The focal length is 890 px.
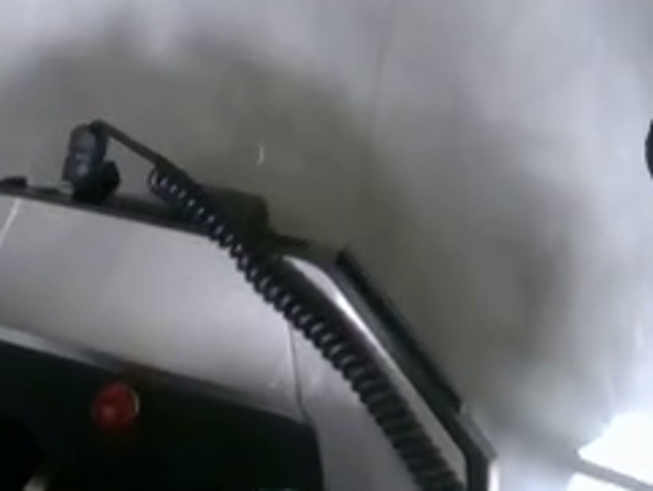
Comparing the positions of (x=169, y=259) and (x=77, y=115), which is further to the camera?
(x=77, y=115)

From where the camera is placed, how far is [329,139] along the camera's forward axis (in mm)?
764

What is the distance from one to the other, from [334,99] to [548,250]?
0.704 ft

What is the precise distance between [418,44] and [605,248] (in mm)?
221

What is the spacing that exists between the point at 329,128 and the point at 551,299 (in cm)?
23.0

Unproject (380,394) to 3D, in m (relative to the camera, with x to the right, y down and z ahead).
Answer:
(0.032, 0.087, 0.551)

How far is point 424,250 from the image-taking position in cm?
76.7

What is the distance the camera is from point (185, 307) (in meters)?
0.589

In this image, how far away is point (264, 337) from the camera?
0.579m

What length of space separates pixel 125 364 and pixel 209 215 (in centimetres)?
11.9

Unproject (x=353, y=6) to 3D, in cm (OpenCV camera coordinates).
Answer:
(2.4, -20.0, 73.7)

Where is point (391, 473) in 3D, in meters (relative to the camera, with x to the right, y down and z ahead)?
(0.039, 0.138, 0.571)

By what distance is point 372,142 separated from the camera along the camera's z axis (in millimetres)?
757

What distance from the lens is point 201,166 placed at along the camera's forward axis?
788mm

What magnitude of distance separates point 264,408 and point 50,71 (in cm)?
40.3

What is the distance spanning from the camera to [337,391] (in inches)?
22.46

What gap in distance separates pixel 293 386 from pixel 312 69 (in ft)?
0.968

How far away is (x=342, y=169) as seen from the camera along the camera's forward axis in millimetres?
767

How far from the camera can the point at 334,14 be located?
2.434 feet
